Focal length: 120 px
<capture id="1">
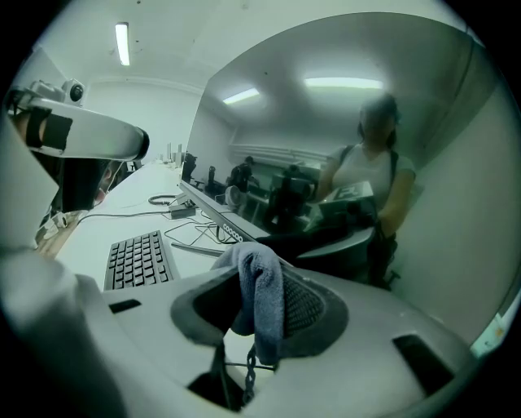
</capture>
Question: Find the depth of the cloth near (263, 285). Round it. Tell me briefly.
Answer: Approximately 8cm.

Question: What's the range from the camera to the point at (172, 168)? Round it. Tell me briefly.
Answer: The camera is 151cm from the point at (172, 168).

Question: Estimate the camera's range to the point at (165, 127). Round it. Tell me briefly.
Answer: 250cm from the camera.

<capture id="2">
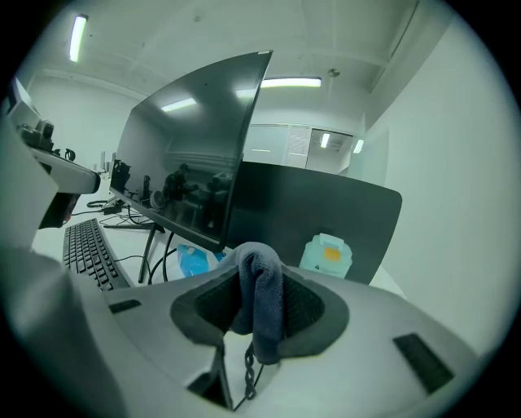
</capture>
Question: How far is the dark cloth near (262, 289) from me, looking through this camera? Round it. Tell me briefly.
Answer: Around 8cm.

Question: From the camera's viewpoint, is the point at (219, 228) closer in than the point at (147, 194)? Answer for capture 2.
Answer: Yes.

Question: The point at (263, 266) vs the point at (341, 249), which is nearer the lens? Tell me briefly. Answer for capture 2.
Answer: It looks like the point at (263, 266) is nearer.

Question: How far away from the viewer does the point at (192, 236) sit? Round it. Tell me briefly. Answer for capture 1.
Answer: That's 30cm.

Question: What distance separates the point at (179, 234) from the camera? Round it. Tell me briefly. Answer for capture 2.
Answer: That's 18cm.

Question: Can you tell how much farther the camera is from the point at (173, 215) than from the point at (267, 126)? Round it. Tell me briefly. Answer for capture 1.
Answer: Looks like 23cm.

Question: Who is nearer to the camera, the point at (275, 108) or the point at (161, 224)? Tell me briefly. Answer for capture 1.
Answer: The point at (275, 108) is closer to the camera.

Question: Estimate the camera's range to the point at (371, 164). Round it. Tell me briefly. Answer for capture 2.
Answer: About 145cm.

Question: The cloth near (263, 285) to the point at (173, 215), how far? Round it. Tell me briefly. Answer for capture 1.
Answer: About 40cm, straight-line.

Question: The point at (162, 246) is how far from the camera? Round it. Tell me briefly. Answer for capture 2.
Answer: I'd estimate 28cm.

